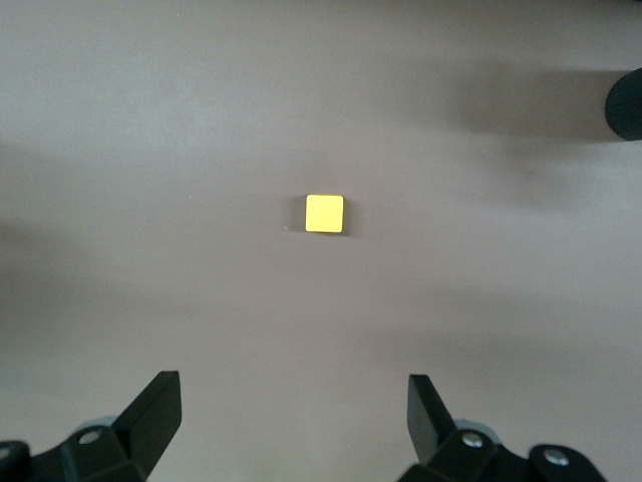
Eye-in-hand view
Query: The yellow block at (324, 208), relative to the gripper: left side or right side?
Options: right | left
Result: right
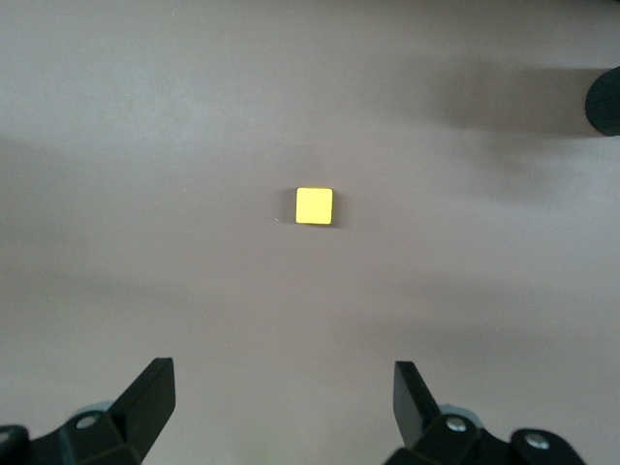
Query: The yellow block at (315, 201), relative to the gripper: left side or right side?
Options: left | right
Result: right
